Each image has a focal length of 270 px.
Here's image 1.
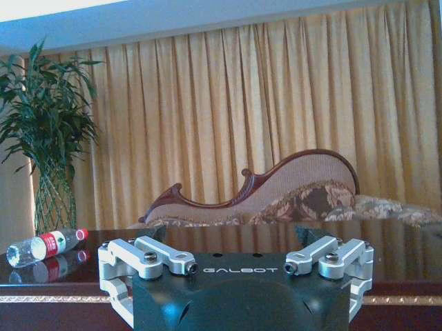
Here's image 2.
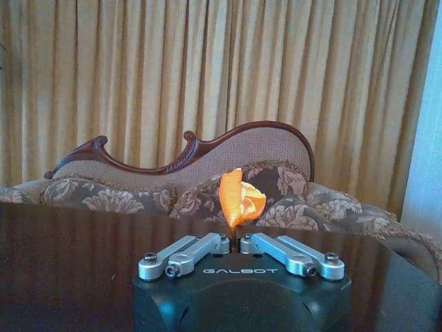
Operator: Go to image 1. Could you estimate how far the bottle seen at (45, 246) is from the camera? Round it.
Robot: 2 ft.
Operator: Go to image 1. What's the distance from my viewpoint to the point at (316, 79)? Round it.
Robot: Its depth is about 8 ft.
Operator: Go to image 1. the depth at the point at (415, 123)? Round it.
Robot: Estimated at 8 ft.
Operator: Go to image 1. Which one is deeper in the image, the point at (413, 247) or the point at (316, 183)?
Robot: the point at (316, 183)
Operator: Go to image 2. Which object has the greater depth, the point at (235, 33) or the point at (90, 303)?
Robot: My answer is the point at (235, 33).
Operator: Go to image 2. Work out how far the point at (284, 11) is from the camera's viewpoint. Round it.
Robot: Around 7 ft.
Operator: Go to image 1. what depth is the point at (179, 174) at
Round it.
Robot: Roughly 9 ft.
